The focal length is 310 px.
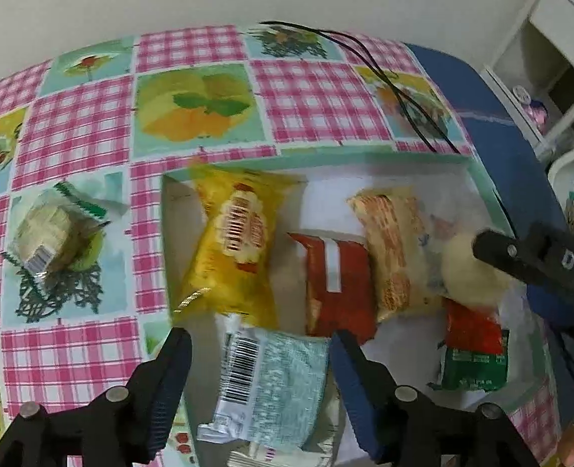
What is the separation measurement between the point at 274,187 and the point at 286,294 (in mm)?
72

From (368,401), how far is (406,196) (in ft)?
0.58

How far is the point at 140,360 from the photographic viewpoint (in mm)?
170

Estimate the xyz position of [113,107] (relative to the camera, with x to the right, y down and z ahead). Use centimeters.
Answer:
(-16.2, -12.4, 24.5)

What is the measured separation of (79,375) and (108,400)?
13.8cm

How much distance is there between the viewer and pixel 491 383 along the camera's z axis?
178 millimetres

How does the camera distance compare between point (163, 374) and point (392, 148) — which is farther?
point (392, 148)

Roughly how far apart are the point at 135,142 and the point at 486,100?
1.693ft

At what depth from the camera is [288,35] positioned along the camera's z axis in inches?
13.27

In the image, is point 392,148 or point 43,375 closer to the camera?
point 43,375

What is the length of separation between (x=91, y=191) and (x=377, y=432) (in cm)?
24.8

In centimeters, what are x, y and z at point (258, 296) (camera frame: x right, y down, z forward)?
(-1.6, 3.5, 17.1)

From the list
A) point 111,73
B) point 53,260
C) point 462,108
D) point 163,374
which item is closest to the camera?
point 163,374

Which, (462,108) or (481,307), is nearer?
(481,307)

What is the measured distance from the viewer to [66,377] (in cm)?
15.2

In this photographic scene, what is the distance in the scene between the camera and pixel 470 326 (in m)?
0.19

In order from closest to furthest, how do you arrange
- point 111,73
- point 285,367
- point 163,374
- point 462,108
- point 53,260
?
1. point 163,374
2. point 285,367
3. point 53,260
4. point 111,73
5. point 462,108

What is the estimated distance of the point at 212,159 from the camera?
241mm

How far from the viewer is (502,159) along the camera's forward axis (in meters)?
0.34

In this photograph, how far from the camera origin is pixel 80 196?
207 mm

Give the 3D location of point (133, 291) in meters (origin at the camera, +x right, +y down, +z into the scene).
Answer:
(-0.103, 0.039, 0.188)

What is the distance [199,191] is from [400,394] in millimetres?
167

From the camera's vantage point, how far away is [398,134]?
29.6 centimetres
